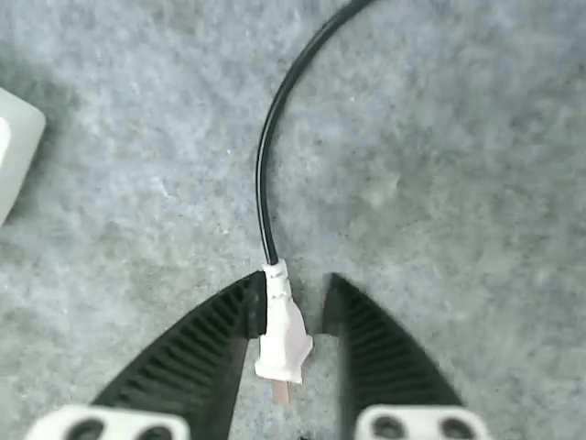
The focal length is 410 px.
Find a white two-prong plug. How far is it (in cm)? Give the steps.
Pixel: (281, 333)
Opposite edges: (281, 380), (290, 281)
Span in pixels = sqrt((290 - 281)^2 + (380 - 281)^2) = 99 px
Physical span: about 3.8 cm
Distance = focal length * physical span / span in pixels = 410 * 3.8 / 99 = 15.7 cm
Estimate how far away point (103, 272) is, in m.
0.152
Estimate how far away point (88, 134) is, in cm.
13.2
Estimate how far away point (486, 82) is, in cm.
12.4
